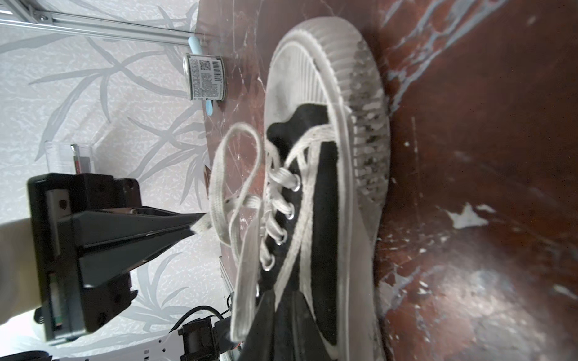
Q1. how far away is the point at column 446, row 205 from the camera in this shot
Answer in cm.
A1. 9.3

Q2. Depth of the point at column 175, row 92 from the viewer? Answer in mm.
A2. 694

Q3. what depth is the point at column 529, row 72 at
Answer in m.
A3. 0.068

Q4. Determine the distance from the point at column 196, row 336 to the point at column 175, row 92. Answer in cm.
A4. 66.8

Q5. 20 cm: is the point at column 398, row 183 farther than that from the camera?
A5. nope

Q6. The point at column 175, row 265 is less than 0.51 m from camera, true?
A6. nope

